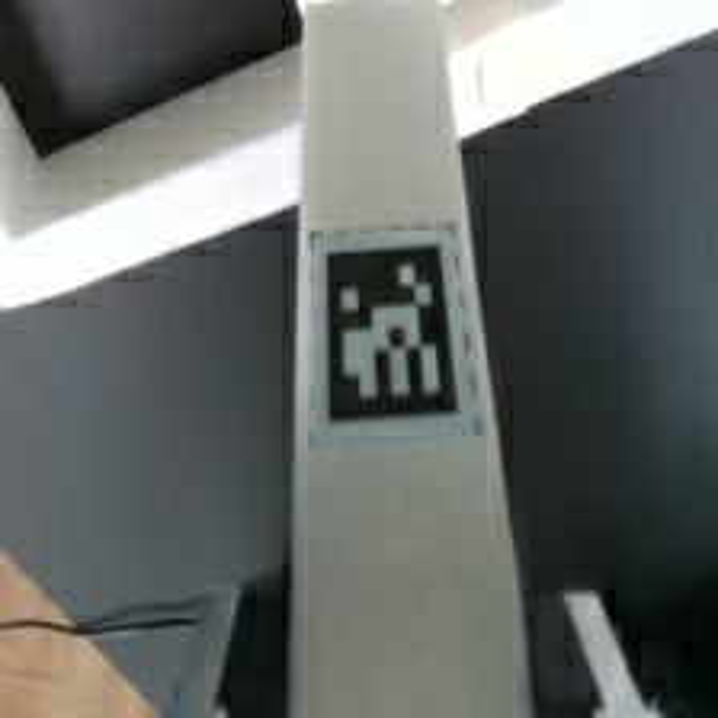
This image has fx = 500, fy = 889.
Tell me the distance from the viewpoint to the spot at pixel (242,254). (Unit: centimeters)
Maybe 25.4 cm.

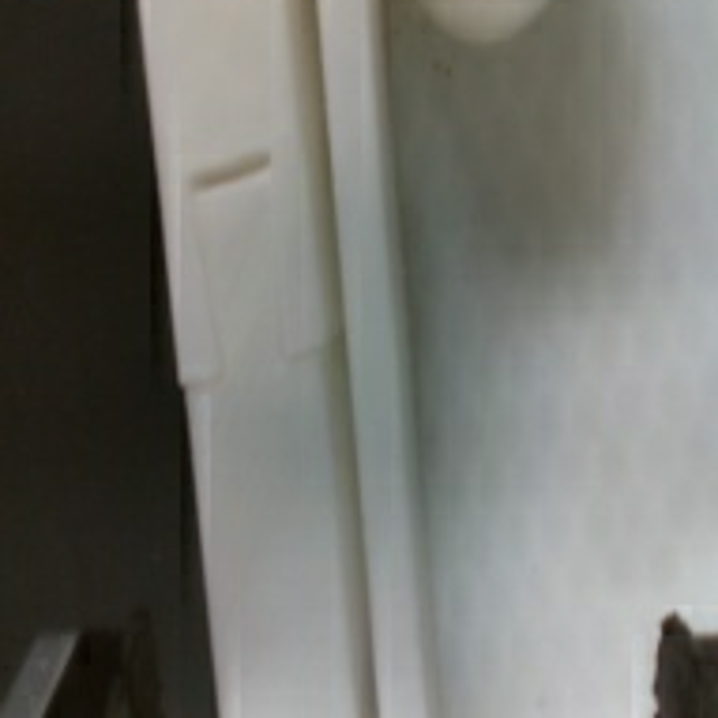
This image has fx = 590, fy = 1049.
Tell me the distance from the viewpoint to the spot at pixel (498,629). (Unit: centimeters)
Maybe 10.4 cm.

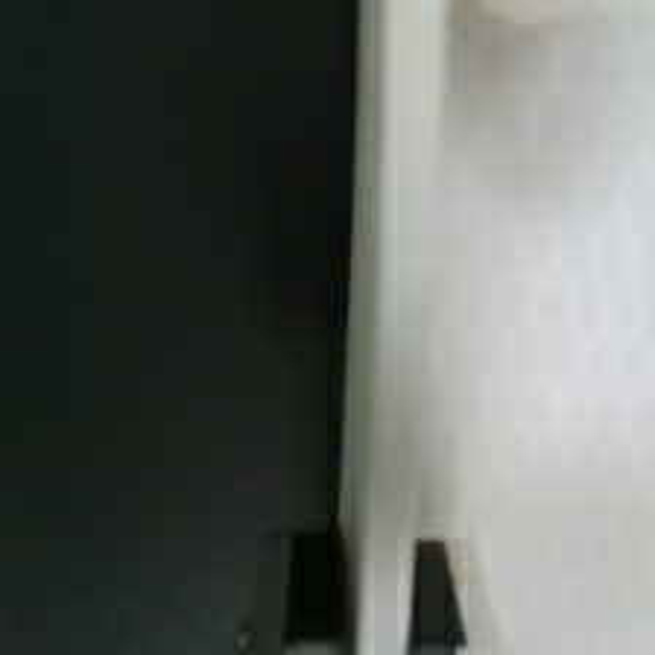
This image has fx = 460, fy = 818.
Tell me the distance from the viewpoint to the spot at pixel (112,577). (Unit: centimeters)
Maybe 11.8 cm.

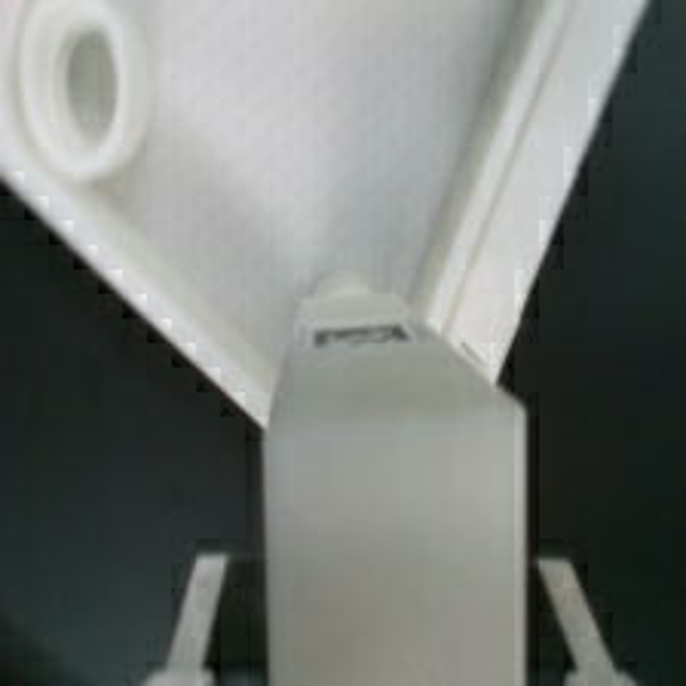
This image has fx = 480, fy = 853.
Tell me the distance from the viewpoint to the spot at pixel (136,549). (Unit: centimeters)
Maybe 19.9 cm.

